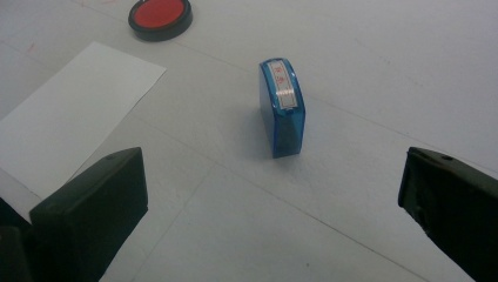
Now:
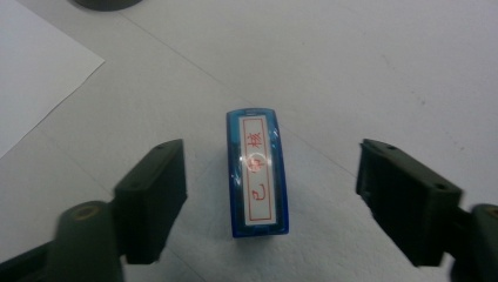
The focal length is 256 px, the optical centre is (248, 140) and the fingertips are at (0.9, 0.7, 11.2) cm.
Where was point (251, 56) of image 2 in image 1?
[264, 52]
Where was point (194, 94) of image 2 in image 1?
[229, 79]
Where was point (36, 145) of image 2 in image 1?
[131, 123]
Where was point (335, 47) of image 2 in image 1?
[321, 39]
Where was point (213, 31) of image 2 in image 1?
[235, 41]
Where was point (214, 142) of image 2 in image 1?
[249, 105]
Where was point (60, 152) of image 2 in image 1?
[147, 125]
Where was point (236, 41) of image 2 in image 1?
[252, 45]
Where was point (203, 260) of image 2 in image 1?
[254, 174]
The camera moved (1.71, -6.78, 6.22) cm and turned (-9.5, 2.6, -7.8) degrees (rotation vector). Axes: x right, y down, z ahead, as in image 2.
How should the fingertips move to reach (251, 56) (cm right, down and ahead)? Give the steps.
In image 1: (264, 52)
Lens distortion: small
Corrected for the turn = (264, 52) rotated by (9.5, -2.6, 7.8) degrees = (269, 4)
Parallax in y = 4 - 56 = -52 px
Pixels from centre = 4 - 140 = -136 px
Depth = (focal length * move down - pixels from centre * move ahead) / parallax = (256 * (-6.78) - (-136) * 6.22) / (-52) = (-1735.68 - (-845.92)) / (-52) = -889.76 / (-52) = 17.1 cm
Right of the camera = (x - centre x) * depth / focal length = (251 - 248) * 17.1 / 256 = 0.2 cm
Down from the camera = (y - centre y) * depth / focal length = (56 - 140) * 17.1 / 256 = -5.6 cm
From the fingertips = (right, down, depth) - fingertips = (0.2, -5.6, 17.1) - (0.9, 0.7, 11.2) = (-0.7, -6.3, 5.9) cm
Between the fingers? no
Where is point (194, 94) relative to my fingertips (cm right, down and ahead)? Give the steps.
In image 1: (229, 79)
Lens distortion: small
Corrected for the turn = (229, 79) rotated by (9.5, -2.6, 7.8) degrees = (228, 29)
Parallax in y = 29 - 94 = -65 px
Pixels from centre = 29 - 140 = -111 px
Depth = (focal length * move down - pixels from centre * move ahead) / parallax = (256 * (-6.78) - (-111) * 6.22) / (-65) = (-1735.68 - (-690.42)) / (-65) = -1045.26 / (-65) = 16.1 cm
Right of the camera = (x - centre x) * depth / focal length = (194 - 248) * 16.1 / 256 = -3.4 cm
Down from the camera = (y - centre y) * depth / focal length = (94 - 140) * 16.1 / 256 = -2.9 cm
From the fingertips = (right, down, depth) - fingertips = (-3.4, -2.9, 16.1) - (0.9, 0.7, 11.2) = (-4.3, -3.6, 4.9) cm
Between the fingers? no
